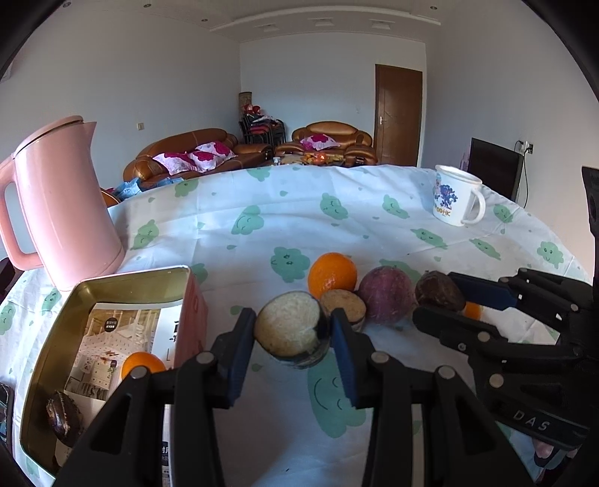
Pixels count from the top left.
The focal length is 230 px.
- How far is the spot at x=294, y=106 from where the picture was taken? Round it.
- 3.61 meters
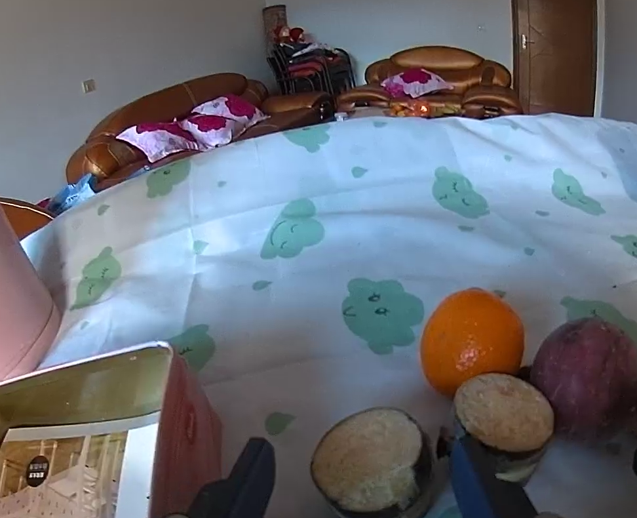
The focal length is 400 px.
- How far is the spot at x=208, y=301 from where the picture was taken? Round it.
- 0.26 meters
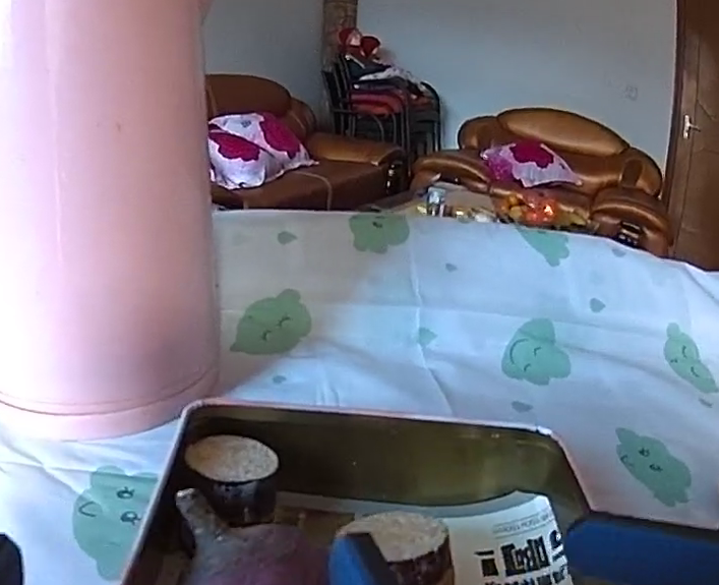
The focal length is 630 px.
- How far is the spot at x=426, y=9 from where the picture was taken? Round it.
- 4.25 meters
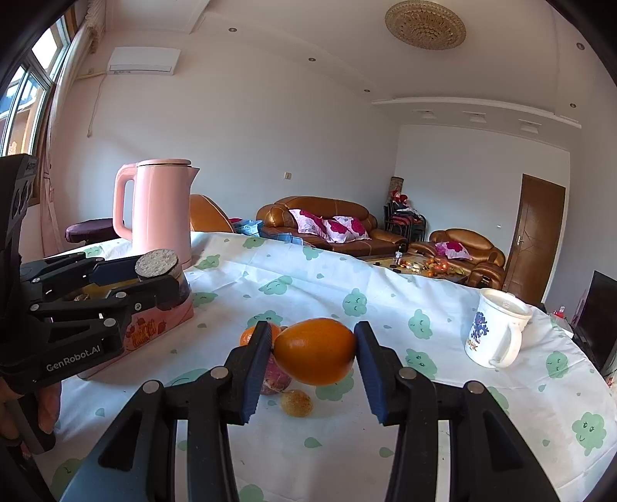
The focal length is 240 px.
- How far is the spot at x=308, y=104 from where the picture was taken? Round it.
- 2.75 meters
